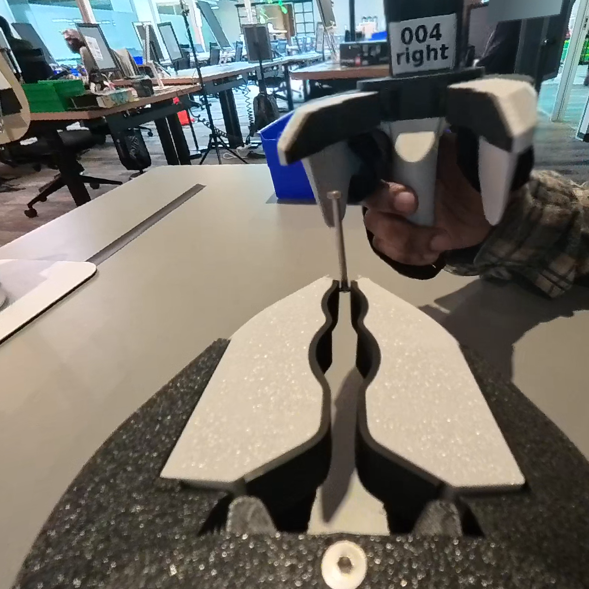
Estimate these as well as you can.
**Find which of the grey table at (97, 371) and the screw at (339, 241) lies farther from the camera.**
My answer is the grey table.

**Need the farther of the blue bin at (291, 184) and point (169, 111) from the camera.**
Point (169, 111), by depth.

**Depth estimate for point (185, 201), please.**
Point (185, 201) sits about 26.5 inches away.

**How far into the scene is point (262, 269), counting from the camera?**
Approximately 17.3 inches.

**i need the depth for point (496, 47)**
58.9 inches from the camera.

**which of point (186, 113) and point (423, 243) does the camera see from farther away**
Point (186, 113) is deeper.

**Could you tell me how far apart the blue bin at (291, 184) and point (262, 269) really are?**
About 9.1 inches.

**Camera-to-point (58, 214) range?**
Maybe 122.8 inches.

